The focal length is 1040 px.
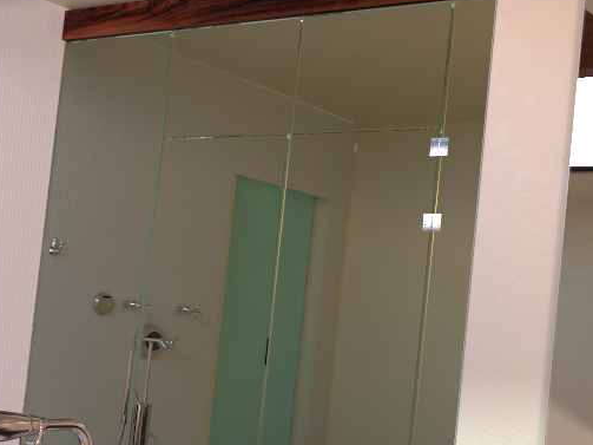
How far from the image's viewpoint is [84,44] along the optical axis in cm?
501

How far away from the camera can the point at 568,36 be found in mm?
2414

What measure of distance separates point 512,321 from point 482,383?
0.16 meters

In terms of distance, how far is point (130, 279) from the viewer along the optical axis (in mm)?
4587

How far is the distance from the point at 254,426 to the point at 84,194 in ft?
4.65

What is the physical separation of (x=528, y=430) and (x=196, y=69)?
268cm

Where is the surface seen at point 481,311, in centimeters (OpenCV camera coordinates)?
(43, 21, 242)

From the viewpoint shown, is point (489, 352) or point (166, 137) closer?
point (489, 352)

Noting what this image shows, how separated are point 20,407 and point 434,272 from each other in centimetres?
219

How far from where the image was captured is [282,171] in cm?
419

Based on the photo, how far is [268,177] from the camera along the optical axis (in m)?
4.22

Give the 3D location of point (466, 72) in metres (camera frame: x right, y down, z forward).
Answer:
(0.61, -0.54, 3.77)

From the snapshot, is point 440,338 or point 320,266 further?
point 320,266

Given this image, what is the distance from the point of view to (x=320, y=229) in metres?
4.03

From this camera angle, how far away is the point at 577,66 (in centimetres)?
239

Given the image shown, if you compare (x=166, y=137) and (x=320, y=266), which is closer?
(x=320, y=266)

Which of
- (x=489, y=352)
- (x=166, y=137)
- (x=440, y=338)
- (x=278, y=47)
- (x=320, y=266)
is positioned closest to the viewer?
(x=489, y=352)

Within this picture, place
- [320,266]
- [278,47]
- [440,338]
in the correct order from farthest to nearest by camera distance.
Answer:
[278,47] > [320,266] > [440,338]

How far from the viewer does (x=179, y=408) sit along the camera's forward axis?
4321 mm

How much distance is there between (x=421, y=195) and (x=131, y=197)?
1.45 m

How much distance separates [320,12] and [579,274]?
2.22 meters

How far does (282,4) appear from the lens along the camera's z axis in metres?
4.32

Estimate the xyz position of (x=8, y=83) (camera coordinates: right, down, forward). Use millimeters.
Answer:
(-1250, -601, 4828)
